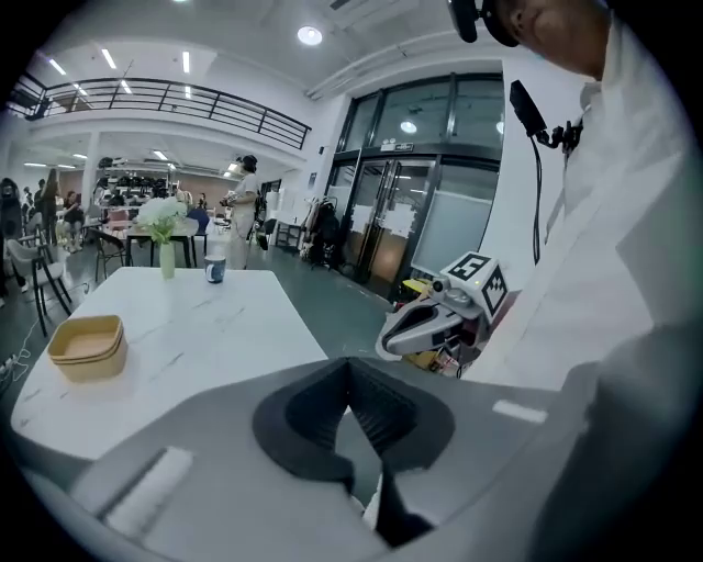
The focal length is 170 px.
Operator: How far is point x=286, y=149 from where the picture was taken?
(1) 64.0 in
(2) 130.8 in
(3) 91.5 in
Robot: 2
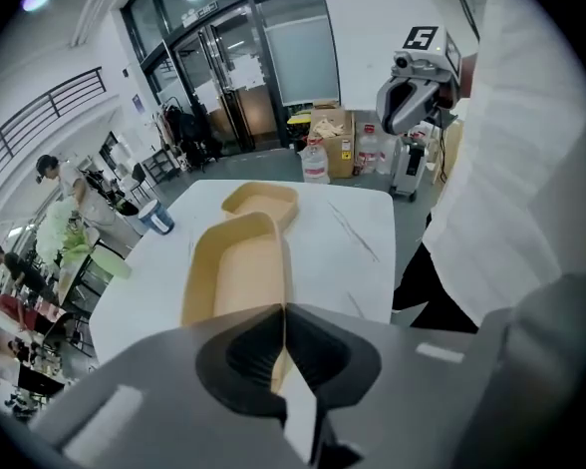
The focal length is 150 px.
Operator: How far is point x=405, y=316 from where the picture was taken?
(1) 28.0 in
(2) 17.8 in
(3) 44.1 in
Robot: 1
